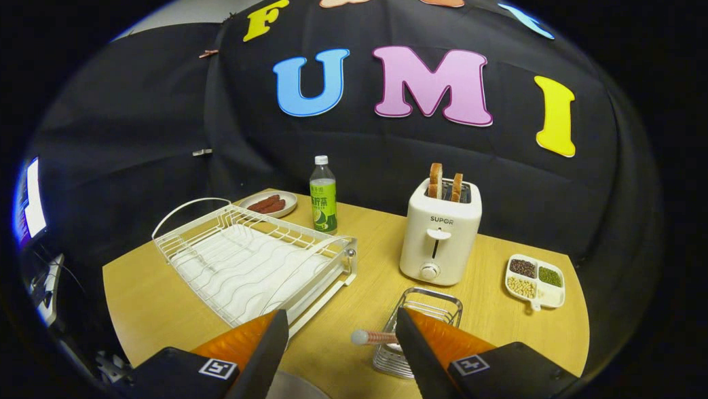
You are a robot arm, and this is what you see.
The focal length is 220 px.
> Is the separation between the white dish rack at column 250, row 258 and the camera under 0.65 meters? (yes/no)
yes
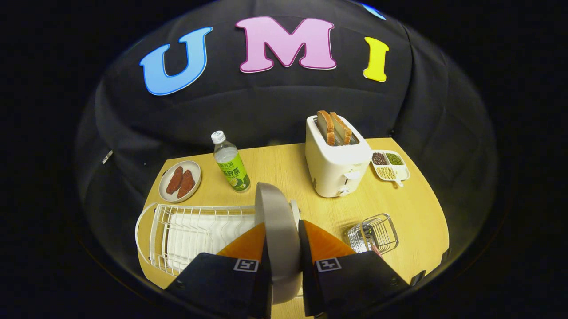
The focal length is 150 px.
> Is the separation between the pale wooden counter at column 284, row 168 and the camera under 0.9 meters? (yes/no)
yes
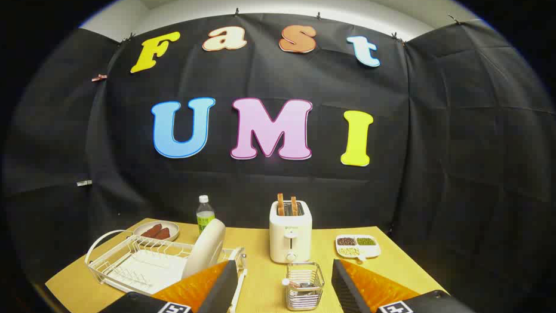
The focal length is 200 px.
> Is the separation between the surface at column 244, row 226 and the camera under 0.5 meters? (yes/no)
no
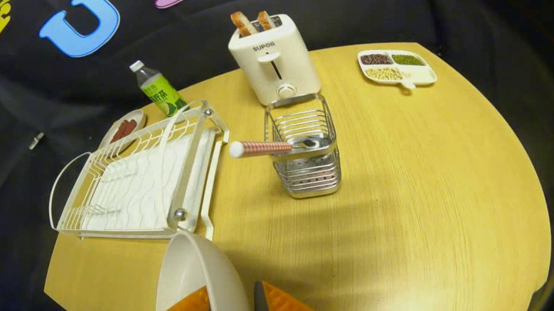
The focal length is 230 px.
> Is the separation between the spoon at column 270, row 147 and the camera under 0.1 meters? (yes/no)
no
